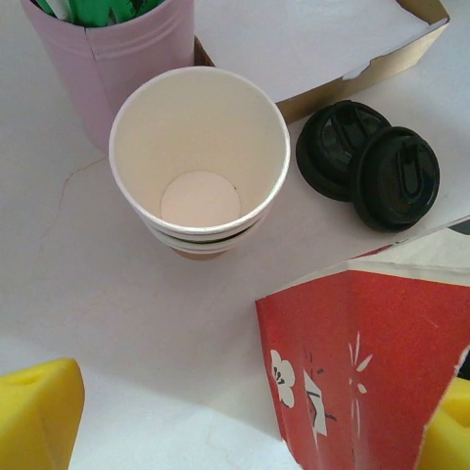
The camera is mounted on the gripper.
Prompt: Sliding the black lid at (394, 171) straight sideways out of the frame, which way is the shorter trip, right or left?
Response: right

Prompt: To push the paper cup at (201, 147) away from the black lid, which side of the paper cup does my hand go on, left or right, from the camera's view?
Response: right

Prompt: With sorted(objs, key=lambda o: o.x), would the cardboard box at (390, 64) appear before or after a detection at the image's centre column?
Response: after

